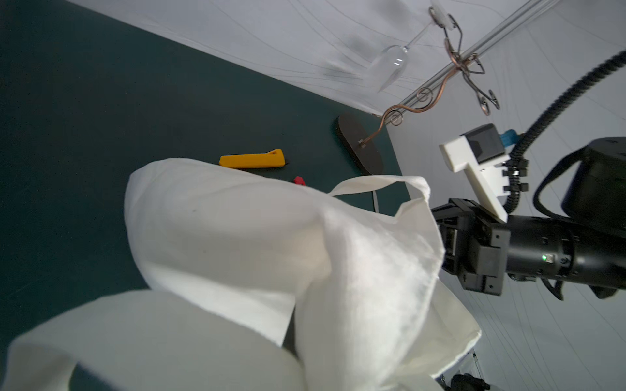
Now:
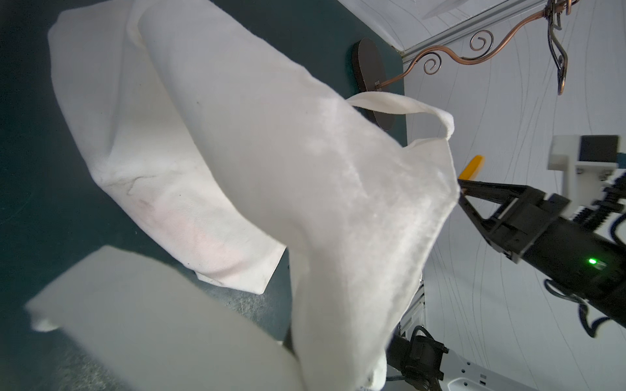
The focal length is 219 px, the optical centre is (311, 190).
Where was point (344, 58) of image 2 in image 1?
[329, 130]
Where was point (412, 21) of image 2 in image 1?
[381, 94]
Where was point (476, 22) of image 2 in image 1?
[433, 83]
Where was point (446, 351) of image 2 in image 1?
[488, 387]
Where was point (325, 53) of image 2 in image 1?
[313, 129]
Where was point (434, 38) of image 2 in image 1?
[405, 101]
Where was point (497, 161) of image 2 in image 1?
hidden
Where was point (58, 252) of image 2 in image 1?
[134, 272]
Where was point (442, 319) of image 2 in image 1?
[500, 370]
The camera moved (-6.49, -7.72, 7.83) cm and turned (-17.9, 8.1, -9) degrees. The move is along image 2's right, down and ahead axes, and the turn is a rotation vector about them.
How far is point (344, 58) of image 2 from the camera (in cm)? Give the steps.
Match in image 1: (329, 130)
Lens distortion: small, but non-square pixels can throw off triangulation
Depth by eye ≈ 48.4 cm
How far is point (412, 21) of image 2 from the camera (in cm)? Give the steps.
Match in image 1: (381, 94)
Lens distortion: small, but non-square pixels can throw off triangulation
Depth by eye ≈ 59.1 cm
